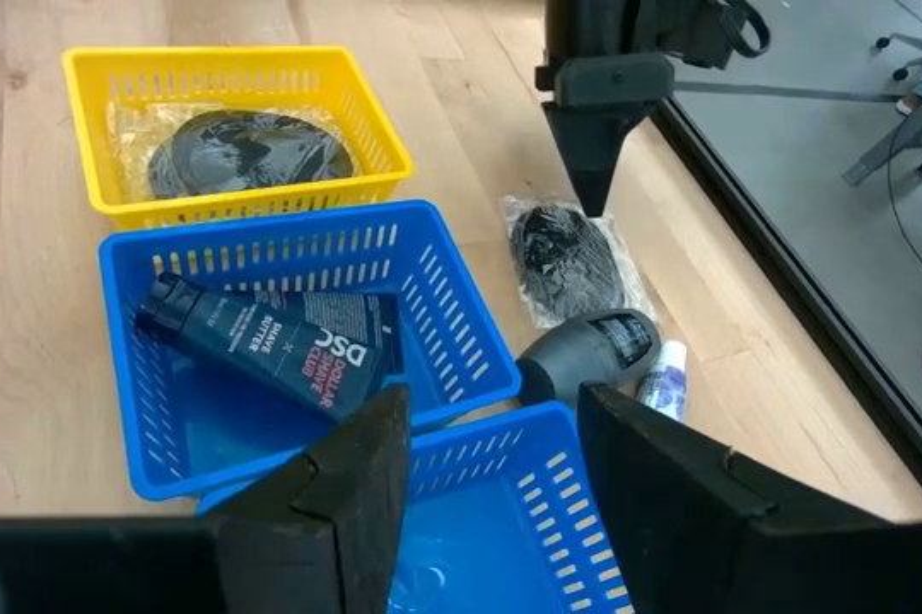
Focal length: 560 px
Would panning the wrist camera slightly right bring the blue tray near (147,464) nearer the image centre?
=> no
Holding the dark bottle near (270,347) still, which way must the gripper be shifted, right or left as the camera sees it, to end up at the dark bottle near (270,347)?
=> left
Which way should the gripper drift, right or left, to steer clear of the dark bottle near (270,347)?
=> right
